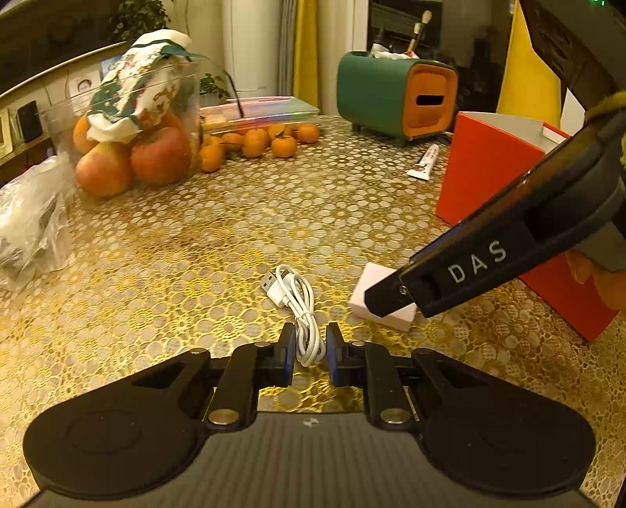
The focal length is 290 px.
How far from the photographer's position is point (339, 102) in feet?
1.461

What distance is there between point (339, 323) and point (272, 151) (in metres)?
0.279

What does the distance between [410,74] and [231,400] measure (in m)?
0.428

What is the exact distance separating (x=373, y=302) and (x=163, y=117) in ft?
1.077

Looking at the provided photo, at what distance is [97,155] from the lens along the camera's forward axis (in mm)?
265

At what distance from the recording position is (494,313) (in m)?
0.184

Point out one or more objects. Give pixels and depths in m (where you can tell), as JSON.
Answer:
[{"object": "toothpaste tube", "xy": [425, 162], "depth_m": 0.370}, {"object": "plastic bag", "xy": [31, 223]}, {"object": "red box", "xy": [493, 172], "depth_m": 0.200}, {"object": "coiled white USB cable", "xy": [299, 309]}]

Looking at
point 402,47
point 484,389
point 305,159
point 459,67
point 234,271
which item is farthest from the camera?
point 459,67

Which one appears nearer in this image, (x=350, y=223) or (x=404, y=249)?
(x=404, y=249)

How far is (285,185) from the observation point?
32.1cm

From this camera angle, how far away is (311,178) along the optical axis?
1.100 ft

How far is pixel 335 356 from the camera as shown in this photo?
4.03 inches

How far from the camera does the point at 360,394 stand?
0.475ft

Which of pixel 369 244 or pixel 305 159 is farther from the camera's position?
pixel 305 159

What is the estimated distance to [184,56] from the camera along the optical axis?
0.278m

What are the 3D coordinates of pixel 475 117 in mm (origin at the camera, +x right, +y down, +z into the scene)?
(155, -134, 219)

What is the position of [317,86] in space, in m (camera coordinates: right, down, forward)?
(0.044, -0.963, 1.427)

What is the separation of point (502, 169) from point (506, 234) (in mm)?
178
